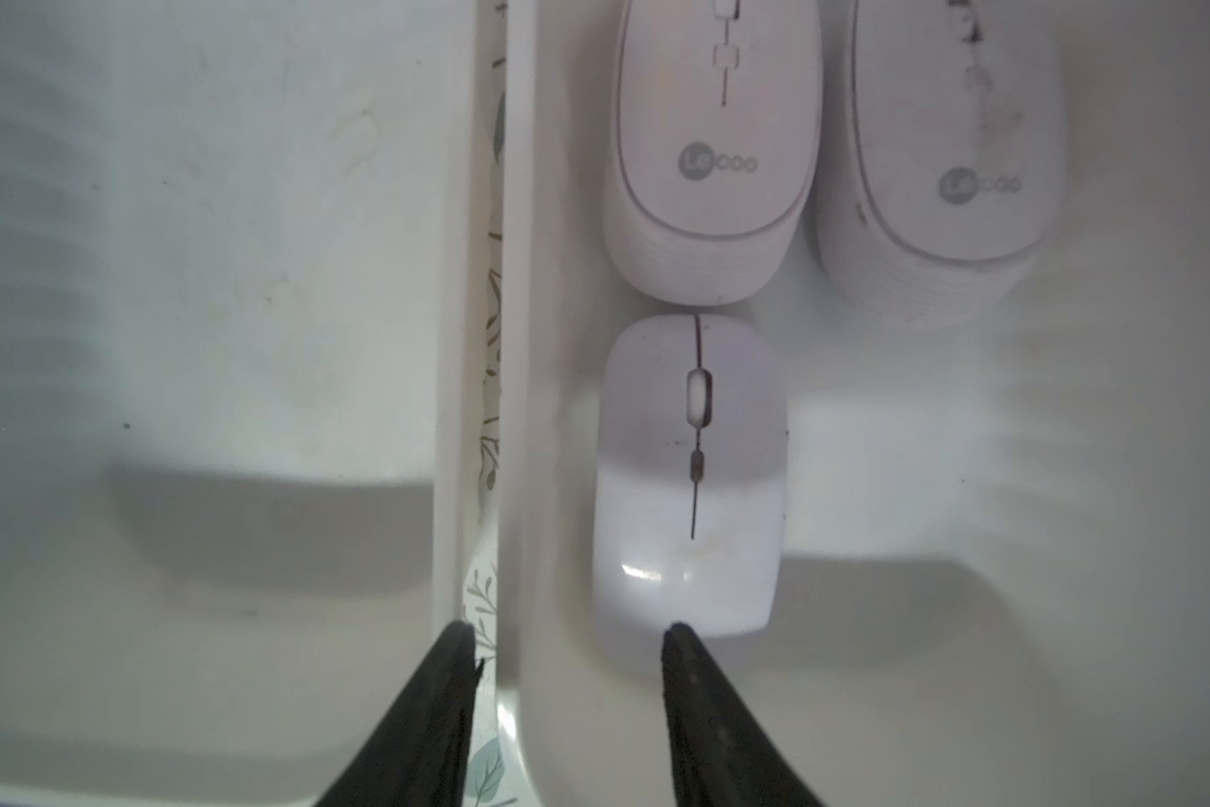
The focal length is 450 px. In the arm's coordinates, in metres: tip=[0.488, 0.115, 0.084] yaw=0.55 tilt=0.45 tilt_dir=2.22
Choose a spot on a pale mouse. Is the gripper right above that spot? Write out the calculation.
Pale mouse: pixel (690, 489)
Going straight down, the gripper lands at: (579, 551)
Offset right in the picture: about 0.031 m
Offset up in the picture: about 0.026 m
Picture right, in the arm's axes = (cos(yaw), sin(yaw)) = (cos(0.55), sin(0.55)) = (0.853, 0.523)
Picture up, in the arm's axes = (-sin(yaw), cos(yaw)) = (-0.523, 0.853)
Move = offset right * picture right + offset up * picture up = 0.031 * (0.853, 0.523) + 0.026 * (-0.523, 0.853) = (0.013, 0.038) m
Target = tip + move = (0.488, 0.115) + (0.013, 0.038) = (0.501, 0.153) m
Length of the move = sqrt(0.013^2 + 0.038^2) = 0.040 m
Lined up (within 0.02 m)? 0.040 >= 0.02, so no
